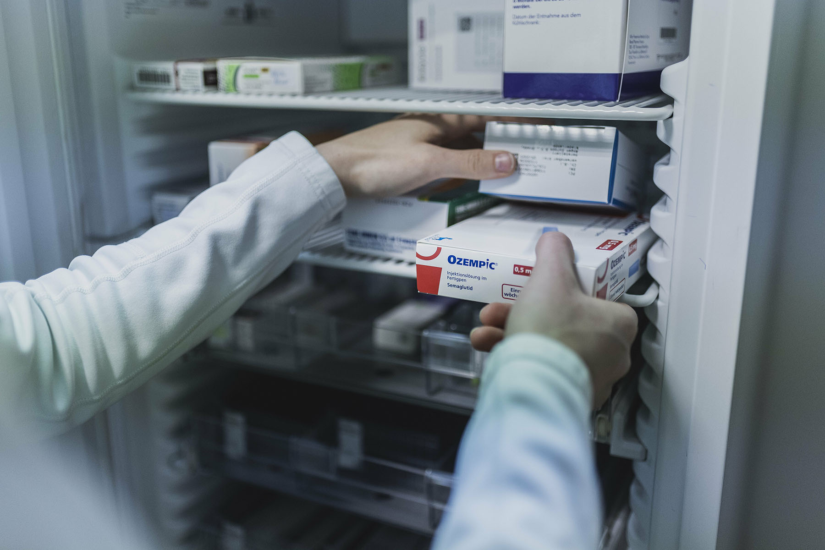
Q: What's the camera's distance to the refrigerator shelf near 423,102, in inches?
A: ~30.1 inches.
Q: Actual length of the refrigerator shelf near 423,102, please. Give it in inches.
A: ~16.8 inches.
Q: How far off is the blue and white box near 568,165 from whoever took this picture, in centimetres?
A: ~75.5 centimetres.
